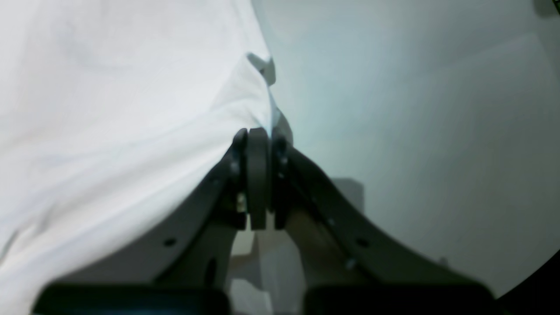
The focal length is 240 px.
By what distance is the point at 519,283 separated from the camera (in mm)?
164

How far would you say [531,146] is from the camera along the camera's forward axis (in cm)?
16.0

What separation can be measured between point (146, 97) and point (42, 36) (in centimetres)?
8.1

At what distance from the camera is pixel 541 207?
0.530 ft

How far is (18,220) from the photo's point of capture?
151 mm

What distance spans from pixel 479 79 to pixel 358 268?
17.7cm

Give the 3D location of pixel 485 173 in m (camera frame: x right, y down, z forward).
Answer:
(0.140, 0.010, 0.161)

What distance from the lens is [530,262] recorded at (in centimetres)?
16.3

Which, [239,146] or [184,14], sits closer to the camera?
[239,146]

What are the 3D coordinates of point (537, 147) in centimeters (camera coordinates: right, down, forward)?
(17.5, -0.7, 16.0)

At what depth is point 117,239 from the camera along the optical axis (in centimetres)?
15.2

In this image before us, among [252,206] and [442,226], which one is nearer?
[252,206]

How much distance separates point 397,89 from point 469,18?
0.223 ft

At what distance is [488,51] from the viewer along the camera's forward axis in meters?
0.16

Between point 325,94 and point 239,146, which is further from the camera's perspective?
point 325,94

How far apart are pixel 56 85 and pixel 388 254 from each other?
0.21m

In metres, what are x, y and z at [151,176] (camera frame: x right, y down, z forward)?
(-0.082, 0.012, 0.152)

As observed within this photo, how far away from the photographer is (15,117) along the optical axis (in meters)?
0.16

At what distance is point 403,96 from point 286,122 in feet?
0.26

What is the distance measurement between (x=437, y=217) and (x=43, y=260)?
0.26 m

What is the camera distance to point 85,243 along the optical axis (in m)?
0.15
